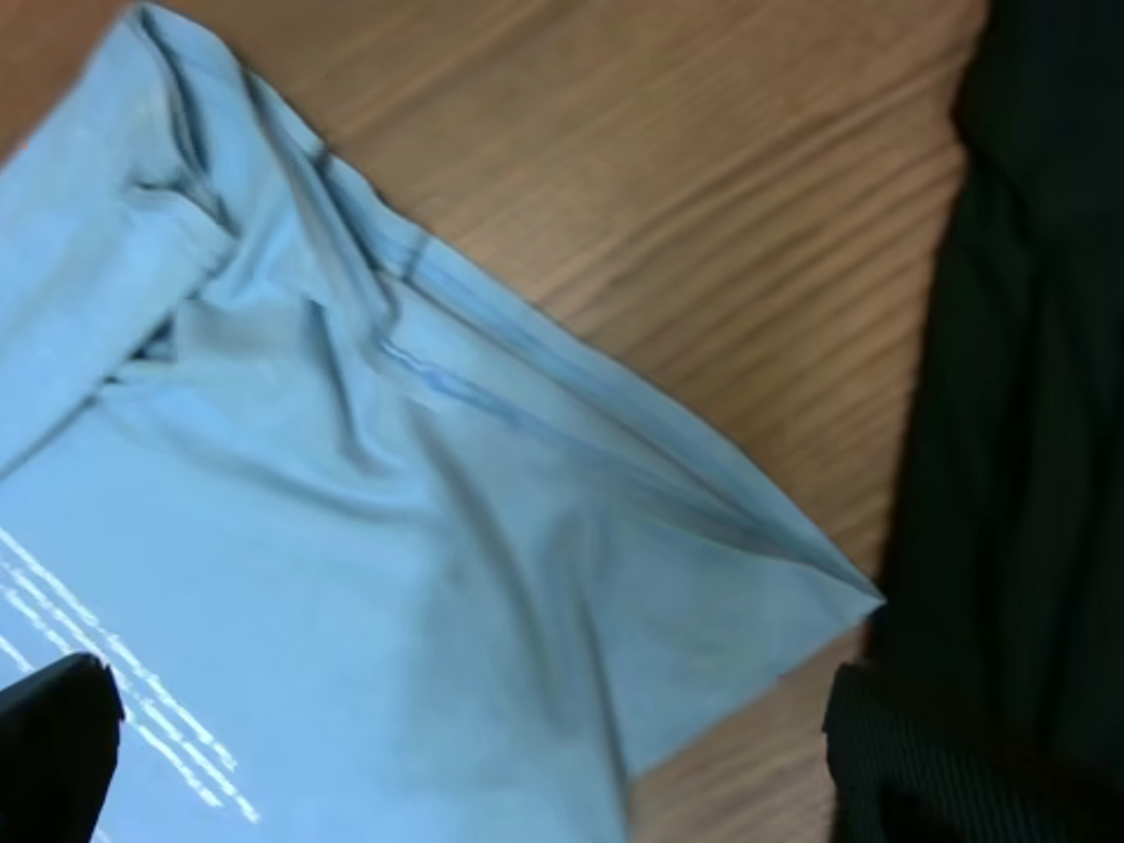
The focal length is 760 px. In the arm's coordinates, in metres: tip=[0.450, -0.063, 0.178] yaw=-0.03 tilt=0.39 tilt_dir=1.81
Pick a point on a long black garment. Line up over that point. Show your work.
Long black garment: at (1052, 619)
Going straight down, the gripper lands at: (528, 487)
Gap right in the image ≈ 0.175 m
Gap up in the image ≈ -0.039 m
Image right, in the arm's axes = (cos(yaw), sin(yaw)) = (cos(-0.03), sin(-0.03)) = (1.000, -0.030)
Image up, in the arm's axes = (-sin(yaw), cos(yaw)) = (0.030, 1.000)
Move = gap right · image right + gap up · image up = 0.175 · (1.000, -0.030) + (-0.039) · (0.030, 1.000) = (0.174, -0.044) m
Goal = tip + move = (0.450, -0.063) + (0.174, -0.044) = (0.624, -0.107) m
Distance to move = √(0.174² + (-0.044)²) = 0.179 m
Lined up to begin with (within 0.02 m)? 0.179 ≥ 0.02, so no
